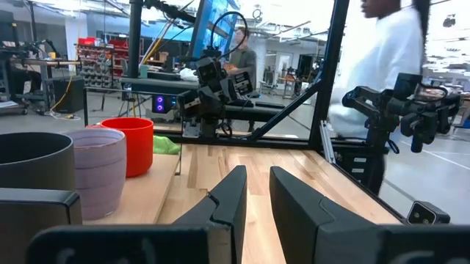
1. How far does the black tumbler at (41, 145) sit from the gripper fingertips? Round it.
0.20m
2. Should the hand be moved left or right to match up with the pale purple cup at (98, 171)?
left
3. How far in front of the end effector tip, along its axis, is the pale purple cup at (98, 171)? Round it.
0.15m
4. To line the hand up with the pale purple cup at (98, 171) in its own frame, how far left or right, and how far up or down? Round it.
left: 0.18m, then down: 0.08m
